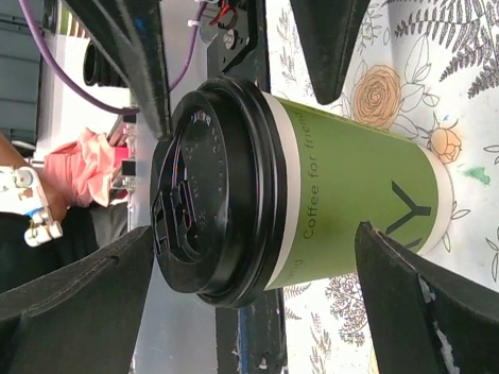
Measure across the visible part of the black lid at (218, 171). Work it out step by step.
Physical size ≈ 8.5 cm
Edges: (218, 79), (218, 305)
Size in pixels = 305 - 79 = 226 px
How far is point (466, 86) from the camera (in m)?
0.193
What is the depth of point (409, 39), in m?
0.224
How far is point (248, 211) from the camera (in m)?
0.133
